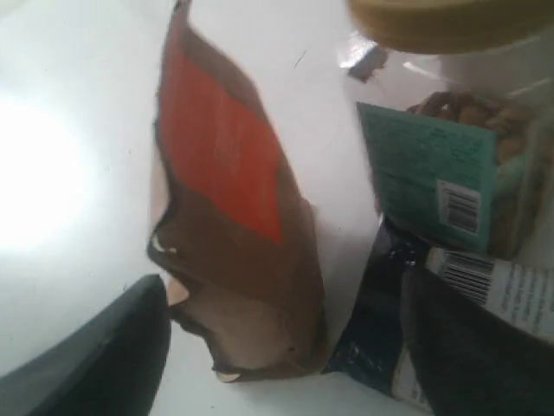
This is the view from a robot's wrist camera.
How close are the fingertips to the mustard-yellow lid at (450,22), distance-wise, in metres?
0.108 m
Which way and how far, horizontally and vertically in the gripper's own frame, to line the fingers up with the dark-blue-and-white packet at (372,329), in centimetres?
4.8 cm to the right, then 6.8 cm down
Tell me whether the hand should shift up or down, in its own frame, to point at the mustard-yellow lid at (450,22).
up
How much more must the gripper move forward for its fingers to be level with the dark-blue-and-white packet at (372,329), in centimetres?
7.7 cm
